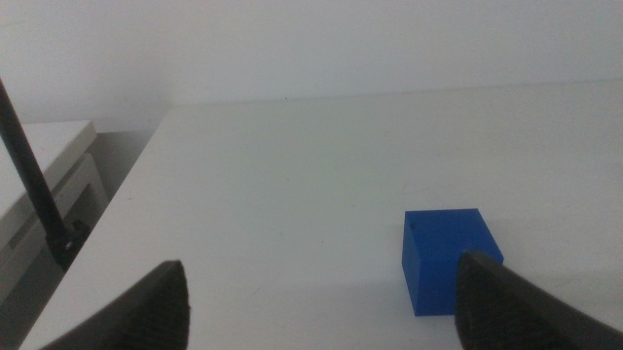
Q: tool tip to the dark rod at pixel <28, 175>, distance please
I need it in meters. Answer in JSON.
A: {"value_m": 0.410}
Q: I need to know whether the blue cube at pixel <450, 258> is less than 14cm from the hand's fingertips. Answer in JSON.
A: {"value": false}
